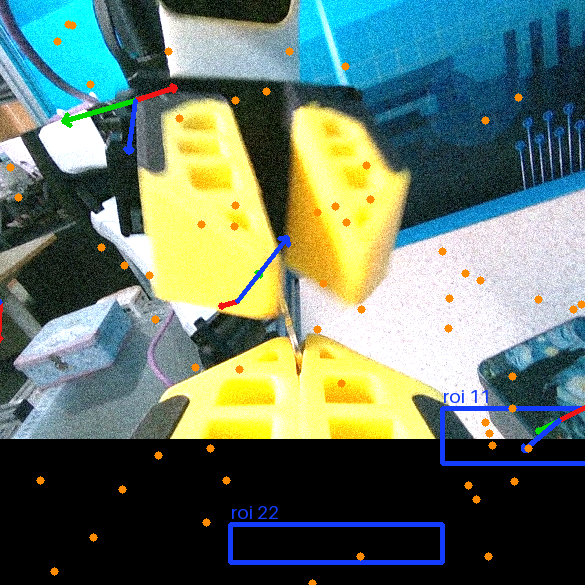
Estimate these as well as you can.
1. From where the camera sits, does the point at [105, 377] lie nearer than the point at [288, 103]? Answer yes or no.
No.
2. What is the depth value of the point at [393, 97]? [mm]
661 mm.
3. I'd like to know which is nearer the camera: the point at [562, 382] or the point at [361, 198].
The point at [361, 198].
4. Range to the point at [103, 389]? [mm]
647 mm.
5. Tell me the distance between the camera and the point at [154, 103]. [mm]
112 mm.
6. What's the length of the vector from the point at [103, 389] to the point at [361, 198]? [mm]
733 mm.
